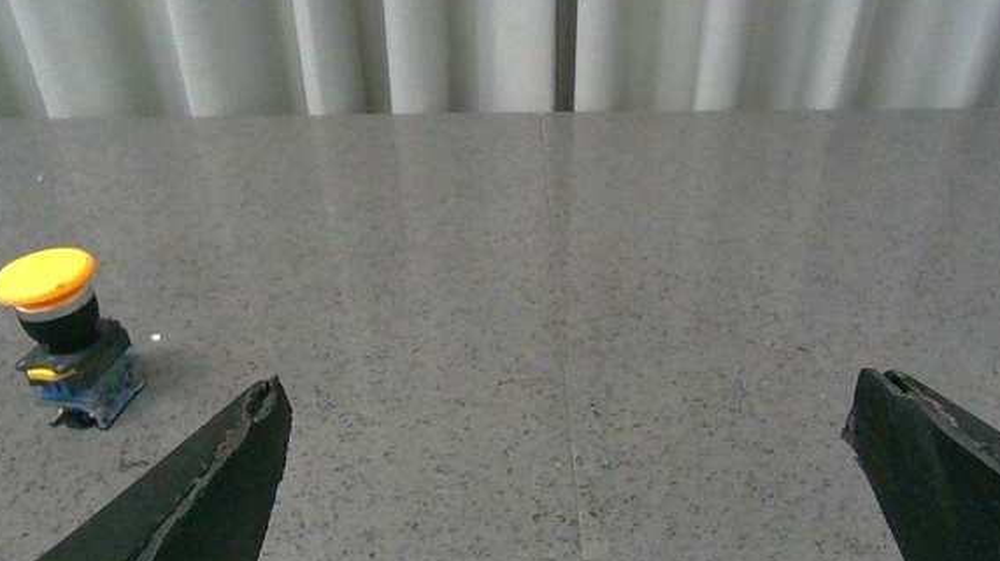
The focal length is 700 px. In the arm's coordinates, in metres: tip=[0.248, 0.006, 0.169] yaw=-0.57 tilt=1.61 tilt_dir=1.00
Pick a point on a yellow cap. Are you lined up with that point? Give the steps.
Yellow cap: at (42, 279)
Where the gripper would land if lowered straight down: below the picture
Offset right in the picture ≈ -0.193 m
Offset up in the picture ≈ 0.162 m
Picture right, in the arm's axes = (cos(yaw), sin(yaw)) = (cos(-0.57), sin(-0.57)) = (0.842, -0.540)
Picture up, in the arm's axes = (-sin(yaw), cos(yaw)) = (0.540, 0.842)
Move = offset right × picture right + offset up × picture up = -0.193 × (0.842, -0.540) + 0.162 × (0.540, 0.842) = (-0.075, 0.241) m
Target = tip + move = (0.248, 0.006) + (-0.075, 0.241) = (0.173, 0.247) m
Length of the move = √((-0.075)² + 0.241²) = 0.252 m
Lined up (within 0.02 m)? 0.252 ≥ 0.02, so no
